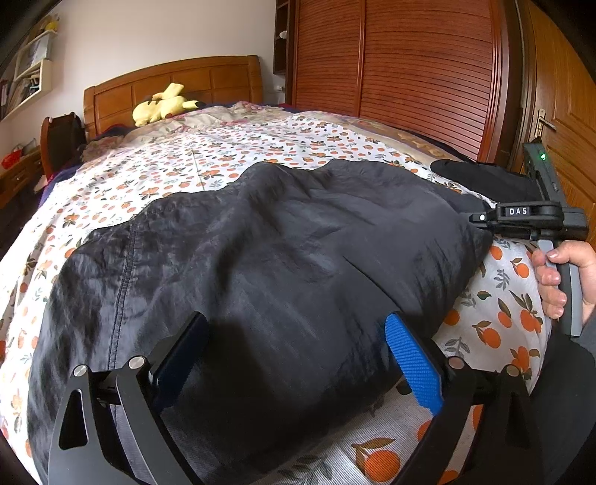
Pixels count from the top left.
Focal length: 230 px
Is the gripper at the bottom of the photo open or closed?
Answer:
The gripper is open, with its two jaws spread apart.
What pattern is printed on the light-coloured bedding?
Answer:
Orange fruits with leaves
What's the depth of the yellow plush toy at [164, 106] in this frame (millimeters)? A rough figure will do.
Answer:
about 1165 mm
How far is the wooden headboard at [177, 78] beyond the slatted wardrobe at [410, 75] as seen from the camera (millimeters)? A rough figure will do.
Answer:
about 518 mm
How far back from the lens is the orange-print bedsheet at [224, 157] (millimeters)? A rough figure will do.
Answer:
about 560 mm
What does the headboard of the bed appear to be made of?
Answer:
The headboard appears to be made of wood.
